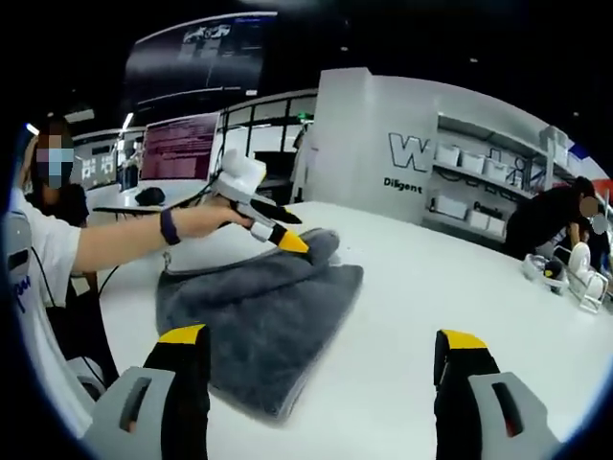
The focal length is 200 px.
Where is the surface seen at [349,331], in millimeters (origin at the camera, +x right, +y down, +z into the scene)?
(46, 138, 280)

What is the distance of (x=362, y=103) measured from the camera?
2.261 meters

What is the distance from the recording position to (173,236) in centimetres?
25.6

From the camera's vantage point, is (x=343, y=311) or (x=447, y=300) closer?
(x=343, y=311)

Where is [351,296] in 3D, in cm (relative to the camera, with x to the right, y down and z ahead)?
(6.0, 10.2, 34.7)

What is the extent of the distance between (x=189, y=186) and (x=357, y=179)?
2505mm

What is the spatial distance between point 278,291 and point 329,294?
0.087 meters

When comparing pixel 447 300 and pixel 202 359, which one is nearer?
pixel 202 359

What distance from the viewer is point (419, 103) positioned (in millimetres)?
2047

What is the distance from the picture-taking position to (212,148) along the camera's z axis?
522 mm

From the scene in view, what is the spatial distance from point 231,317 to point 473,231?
238.5cm

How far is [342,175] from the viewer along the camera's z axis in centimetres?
269.4

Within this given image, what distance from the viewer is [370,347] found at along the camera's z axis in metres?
0.249

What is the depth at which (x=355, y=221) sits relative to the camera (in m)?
0.910

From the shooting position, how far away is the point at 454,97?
1765mm

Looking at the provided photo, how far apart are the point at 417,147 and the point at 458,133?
63.5 cm

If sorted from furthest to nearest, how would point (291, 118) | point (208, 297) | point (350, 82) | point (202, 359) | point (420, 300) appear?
point (291, 118) → point (350, 82) → point (420, 300) → point (208, 297) → point (202, 359)

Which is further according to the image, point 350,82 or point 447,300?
point 350,82

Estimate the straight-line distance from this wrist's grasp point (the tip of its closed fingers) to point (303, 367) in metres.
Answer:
0.109

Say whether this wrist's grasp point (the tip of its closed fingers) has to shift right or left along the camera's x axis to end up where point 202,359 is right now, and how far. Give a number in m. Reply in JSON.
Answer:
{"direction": "left", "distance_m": 0.067}

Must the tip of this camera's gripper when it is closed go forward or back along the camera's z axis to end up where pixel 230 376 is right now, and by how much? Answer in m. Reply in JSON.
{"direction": "forward", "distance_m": 0.033}

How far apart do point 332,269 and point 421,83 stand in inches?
119.02

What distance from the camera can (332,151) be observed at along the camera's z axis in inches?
103.74

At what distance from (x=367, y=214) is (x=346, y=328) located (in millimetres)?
898

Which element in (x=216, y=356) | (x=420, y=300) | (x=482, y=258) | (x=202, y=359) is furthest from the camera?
(x=482, y=258)

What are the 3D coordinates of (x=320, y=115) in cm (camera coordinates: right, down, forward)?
(2.8, -178.0, 253.2)

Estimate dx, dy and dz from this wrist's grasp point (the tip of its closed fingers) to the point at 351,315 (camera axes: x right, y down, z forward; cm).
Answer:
(4.2, 7.0, 18.6)
